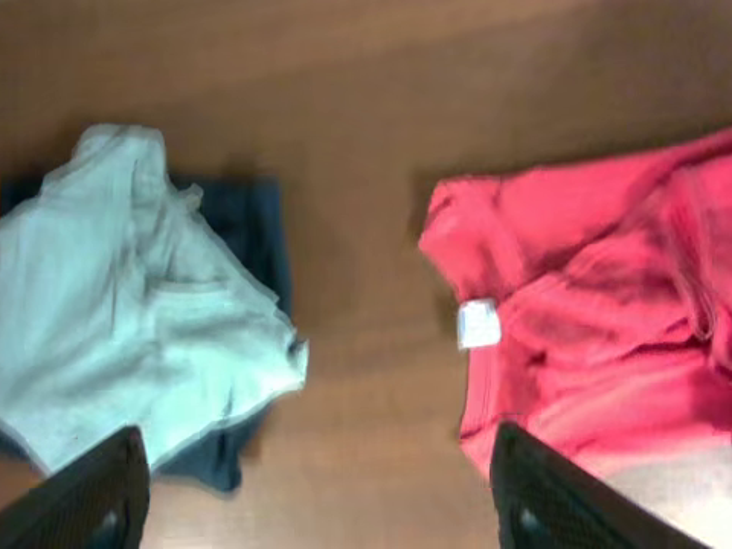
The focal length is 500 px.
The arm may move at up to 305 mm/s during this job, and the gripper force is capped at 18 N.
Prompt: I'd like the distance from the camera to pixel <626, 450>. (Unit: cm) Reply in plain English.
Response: The distance between the lens and pixel <626, 450> is 39.1 centimetres.

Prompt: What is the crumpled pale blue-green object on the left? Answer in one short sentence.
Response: It is a piece of cloth, possibly a garment.

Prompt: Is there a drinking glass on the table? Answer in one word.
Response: No

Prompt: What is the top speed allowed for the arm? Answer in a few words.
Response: 305 mm/s

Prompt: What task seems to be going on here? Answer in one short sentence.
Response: The gripper seems to be handling cloth items, perhaps to fold or sort them.

